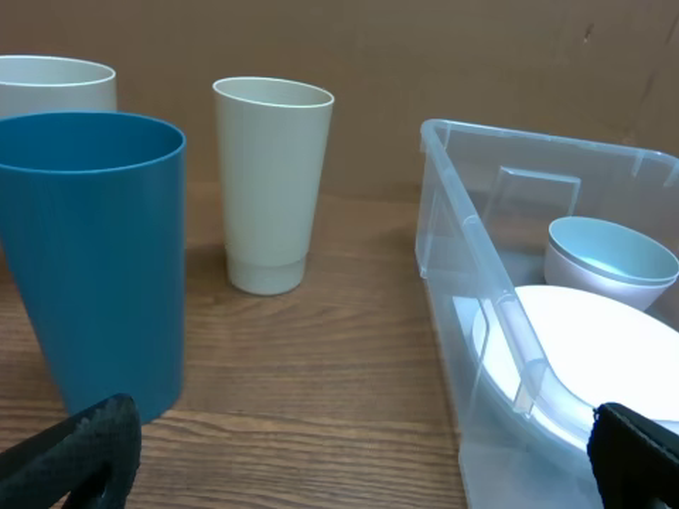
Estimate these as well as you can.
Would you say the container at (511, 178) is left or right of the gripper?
right
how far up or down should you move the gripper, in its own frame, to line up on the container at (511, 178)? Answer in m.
down by 0.069 m
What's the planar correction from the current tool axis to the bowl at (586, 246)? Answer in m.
right by 0.214 m, down by 0.118 m
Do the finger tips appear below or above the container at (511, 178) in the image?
below
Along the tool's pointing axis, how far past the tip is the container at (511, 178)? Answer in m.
0.405 m
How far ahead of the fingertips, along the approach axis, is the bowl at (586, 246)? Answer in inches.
13.4 in
